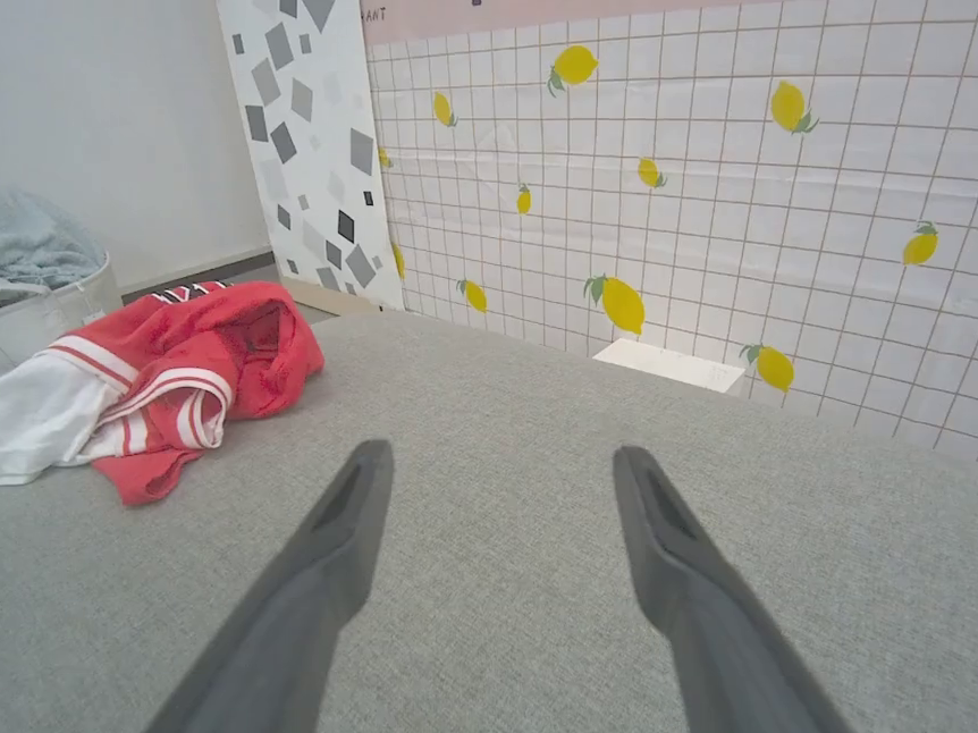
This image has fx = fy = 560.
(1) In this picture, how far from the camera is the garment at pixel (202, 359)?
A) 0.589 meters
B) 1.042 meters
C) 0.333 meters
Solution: C)
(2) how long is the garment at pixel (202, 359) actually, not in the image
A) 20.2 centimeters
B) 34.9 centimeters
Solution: A)
